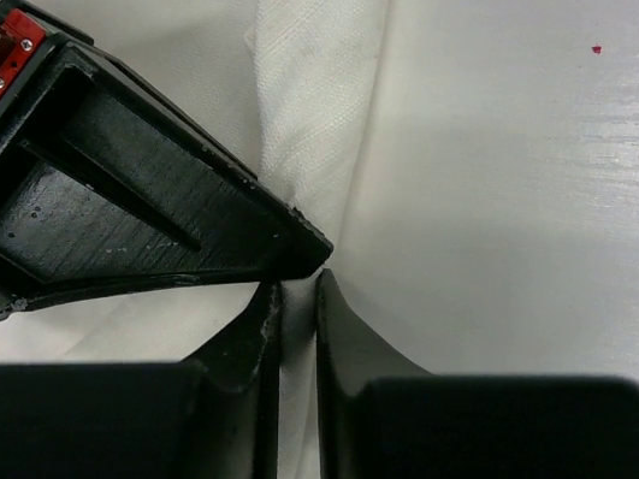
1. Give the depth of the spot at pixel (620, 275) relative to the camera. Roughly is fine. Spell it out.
twelve centimetres
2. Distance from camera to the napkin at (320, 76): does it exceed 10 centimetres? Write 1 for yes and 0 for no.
1
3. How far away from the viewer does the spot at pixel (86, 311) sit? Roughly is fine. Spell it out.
twenty-one centimetres
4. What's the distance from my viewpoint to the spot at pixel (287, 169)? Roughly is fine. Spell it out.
fourteen centimetres
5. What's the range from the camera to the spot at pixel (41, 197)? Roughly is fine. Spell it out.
eleven centimetres
